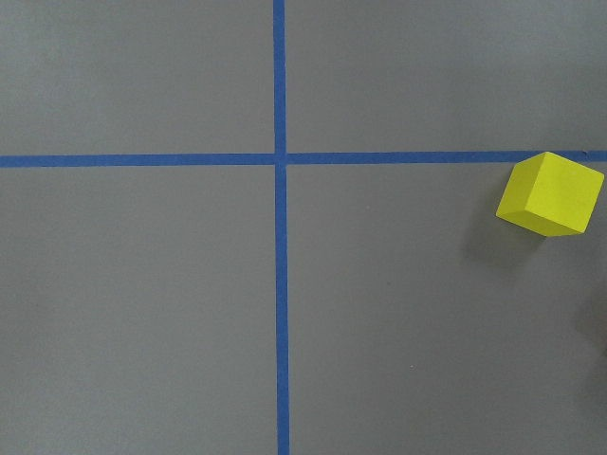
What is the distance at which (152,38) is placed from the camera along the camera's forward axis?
38.3 centimetres

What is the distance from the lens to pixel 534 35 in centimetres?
38.9

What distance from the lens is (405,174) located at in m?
0.382

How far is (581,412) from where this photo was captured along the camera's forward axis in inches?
14.78

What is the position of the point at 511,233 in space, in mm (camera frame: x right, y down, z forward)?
(180, 4, 381)

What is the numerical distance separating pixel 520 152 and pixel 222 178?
26.0 centimetres

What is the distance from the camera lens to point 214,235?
0.377 meters

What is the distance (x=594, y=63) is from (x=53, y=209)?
1.608 feet

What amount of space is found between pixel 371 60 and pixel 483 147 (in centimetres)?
12.4

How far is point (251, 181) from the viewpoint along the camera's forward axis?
37.9 cm

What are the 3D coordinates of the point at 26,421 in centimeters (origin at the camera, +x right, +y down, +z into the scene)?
(-23.4, 16.2, 36.8)

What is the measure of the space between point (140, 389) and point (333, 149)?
0.261m

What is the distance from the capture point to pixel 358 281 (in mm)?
377

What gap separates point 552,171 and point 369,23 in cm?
19.7

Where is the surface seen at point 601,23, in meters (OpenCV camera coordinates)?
(0.267, -0.185, 0.391)

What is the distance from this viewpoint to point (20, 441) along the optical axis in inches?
14.48

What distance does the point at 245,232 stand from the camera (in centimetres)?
37.7

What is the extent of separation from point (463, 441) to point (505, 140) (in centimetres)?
26.1
